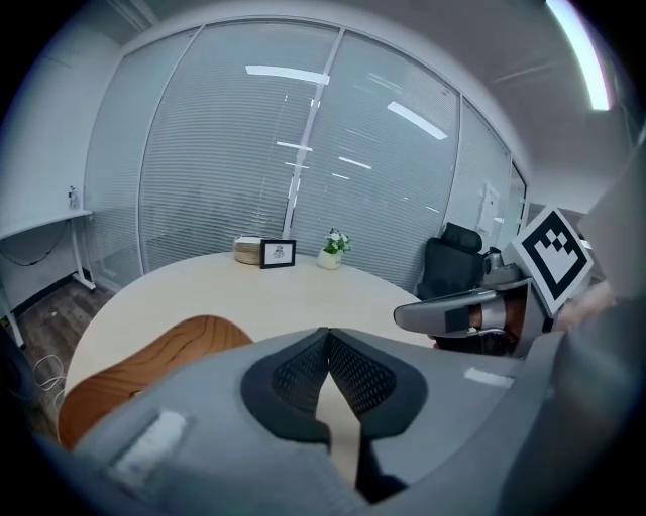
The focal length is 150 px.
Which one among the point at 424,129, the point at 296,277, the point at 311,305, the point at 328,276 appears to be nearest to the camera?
the point at 311,305

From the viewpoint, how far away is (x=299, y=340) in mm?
87

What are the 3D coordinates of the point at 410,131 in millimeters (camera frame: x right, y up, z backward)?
(552, 806, -747)

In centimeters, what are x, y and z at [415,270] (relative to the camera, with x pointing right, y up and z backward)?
(68.6, -11.5, -105.6)

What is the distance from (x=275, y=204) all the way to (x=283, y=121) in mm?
469

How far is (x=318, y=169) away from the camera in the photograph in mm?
764

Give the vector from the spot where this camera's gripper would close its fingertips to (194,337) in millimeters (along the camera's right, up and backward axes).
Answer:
(-181, -56, -42)

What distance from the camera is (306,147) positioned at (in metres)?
0.715

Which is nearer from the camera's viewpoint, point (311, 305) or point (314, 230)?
point (311, 305)

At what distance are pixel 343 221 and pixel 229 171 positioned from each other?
2.301 feet

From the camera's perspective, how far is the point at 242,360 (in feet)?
0.199

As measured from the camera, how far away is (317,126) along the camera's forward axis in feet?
2.250

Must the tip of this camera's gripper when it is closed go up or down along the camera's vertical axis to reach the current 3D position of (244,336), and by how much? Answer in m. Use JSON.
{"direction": "down", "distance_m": 0.052}

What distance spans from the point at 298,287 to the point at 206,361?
1.436 feet

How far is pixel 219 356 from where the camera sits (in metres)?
0.061

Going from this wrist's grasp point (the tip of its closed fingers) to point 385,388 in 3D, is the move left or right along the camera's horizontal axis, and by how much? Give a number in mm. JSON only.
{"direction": "right", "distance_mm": 20}

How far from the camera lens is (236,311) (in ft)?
1.018

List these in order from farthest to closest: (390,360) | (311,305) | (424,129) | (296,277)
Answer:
(424,129) → (296,277) → (311,305) → (390,360)

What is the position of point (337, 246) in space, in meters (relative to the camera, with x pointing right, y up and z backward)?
(0.056, 0.040, -0.659)

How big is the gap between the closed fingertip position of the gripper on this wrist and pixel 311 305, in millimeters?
312

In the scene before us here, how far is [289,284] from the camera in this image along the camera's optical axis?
1.608ft

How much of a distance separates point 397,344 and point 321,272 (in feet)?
1.887

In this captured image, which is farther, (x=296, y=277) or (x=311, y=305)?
(x=296, y=277)

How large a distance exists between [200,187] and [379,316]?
3.503 ft

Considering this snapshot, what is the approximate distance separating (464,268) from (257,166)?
1456 millimetres

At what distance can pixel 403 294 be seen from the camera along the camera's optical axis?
59.7 cm
